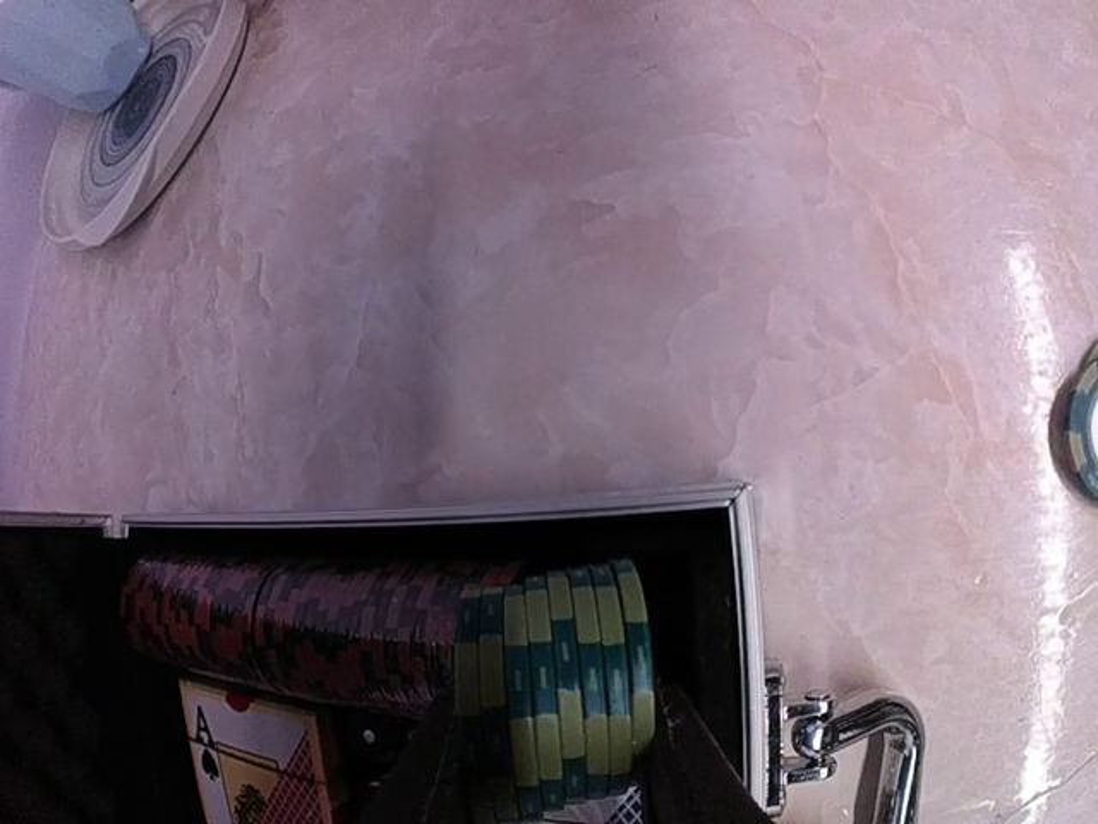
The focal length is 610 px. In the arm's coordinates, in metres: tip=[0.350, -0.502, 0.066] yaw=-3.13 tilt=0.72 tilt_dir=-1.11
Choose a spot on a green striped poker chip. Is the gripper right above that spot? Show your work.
Green striped poker chip: at (589, 636)
Where the gripper would land: (558, 713)
Gap right in the image ≈ 0.010 m
Gap up in the image ≈ 0.017 m
Image right, in the arm's axes = (cos(yaw), sin(yaw)) = (cos(-3.13), sin(-3.13)) = (-1.000, -0.012)
Image up, in the arm's axes = (-sin(yaw), cos(yaw)) = (0.012, -1.000)
Move = gap right × image right + gap up × image up = 0.010 × (-1.000, -0.012) + 0.017 × (0.012, -1.000) = (-0.010, -0.017) m
Goal = tip + move = (0.350, -0.502) + (-0.010, -0.017) = (0.340, -0.519) m
Length of the move = √((-0.010)² + (-0.017)²) = 0.01972 m
Lined up (within 0.02 m)? 0.01972 < 0.02, so yes
